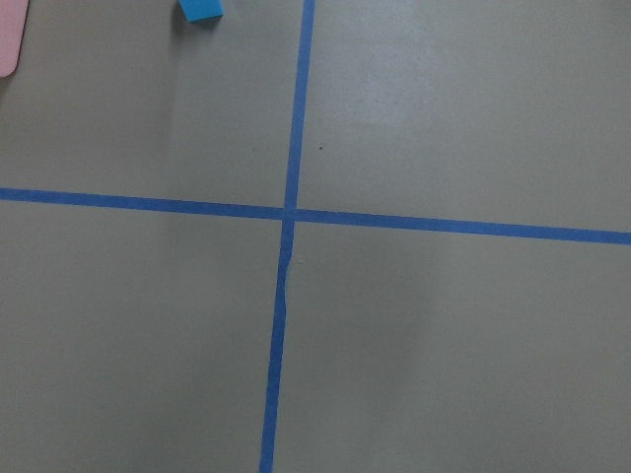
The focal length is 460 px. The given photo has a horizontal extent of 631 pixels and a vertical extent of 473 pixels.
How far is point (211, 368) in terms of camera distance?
344 millimetres

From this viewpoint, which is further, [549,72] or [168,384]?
[549,72]

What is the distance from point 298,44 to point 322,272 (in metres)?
0.194

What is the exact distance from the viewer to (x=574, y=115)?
37.5cm

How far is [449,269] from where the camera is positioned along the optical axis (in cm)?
35.6

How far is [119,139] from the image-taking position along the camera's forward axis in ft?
1.223

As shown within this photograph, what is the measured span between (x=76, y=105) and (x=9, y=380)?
0.223 metres

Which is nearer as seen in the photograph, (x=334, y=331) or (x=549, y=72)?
(x=334, y=331)

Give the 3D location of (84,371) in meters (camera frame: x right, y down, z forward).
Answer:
(-0.176, 0.103, 0.344)

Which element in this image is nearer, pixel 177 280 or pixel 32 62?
pixel 177 280

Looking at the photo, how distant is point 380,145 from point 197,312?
197 millimetres

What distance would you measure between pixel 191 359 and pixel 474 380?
214mm

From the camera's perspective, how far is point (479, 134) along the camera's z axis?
1.223 feet

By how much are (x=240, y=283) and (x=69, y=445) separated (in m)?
0.172

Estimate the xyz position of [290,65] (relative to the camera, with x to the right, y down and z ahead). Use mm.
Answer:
(-22, -142, 383)

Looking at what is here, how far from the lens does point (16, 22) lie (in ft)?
1.226

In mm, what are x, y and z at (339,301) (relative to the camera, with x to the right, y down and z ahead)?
(18, 51, 352)

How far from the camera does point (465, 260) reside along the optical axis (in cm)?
35.7

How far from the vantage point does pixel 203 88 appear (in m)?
0.380

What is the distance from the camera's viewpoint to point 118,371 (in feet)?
1.127

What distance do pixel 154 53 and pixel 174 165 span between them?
3.94 inches
